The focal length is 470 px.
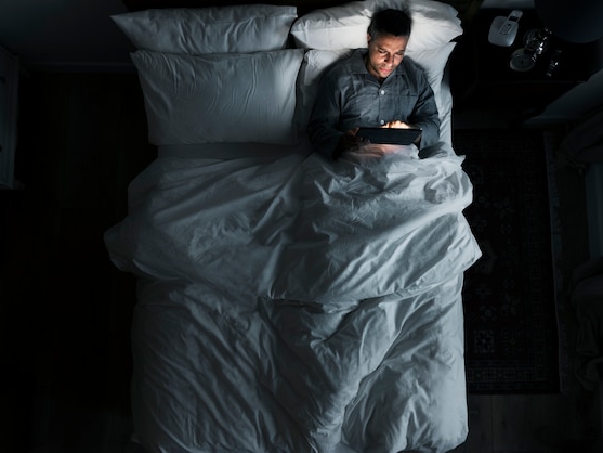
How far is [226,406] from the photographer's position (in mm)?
1441

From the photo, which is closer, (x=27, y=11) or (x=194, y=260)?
(x=194, y=260)

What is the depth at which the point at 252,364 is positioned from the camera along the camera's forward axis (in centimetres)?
146

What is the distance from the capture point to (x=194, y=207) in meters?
1.55

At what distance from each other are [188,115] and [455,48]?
42.4 inches

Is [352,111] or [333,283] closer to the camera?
[333,283]

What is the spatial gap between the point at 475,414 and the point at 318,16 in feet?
5.86

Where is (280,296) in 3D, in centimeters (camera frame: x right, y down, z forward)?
(-6, 22, 146)

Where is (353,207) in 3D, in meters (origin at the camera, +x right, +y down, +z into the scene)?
(0.16, -0.06, 1.48)

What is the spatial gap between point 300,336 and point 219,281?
31cm

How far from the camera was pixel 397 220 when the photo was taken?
1470 mm

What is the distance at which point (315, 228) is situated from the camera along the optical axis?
4.83 feet

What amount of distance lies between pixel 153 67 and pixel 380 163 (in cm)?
85

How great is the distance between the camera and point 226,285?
1.48 meters

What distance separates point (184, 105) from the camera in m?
1.61

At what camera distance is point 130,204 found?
1688 millimetres

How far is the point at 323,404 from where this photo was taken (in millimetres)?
1357

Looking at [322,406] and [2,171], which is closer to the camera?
[322,406]

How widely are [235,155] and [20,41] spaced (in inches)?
41.3

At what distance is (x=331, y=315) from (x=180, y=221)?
1.87ft

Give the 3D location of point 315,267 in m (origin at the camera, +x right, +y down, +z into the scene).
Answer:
(0.04, 0.12, 1.43)
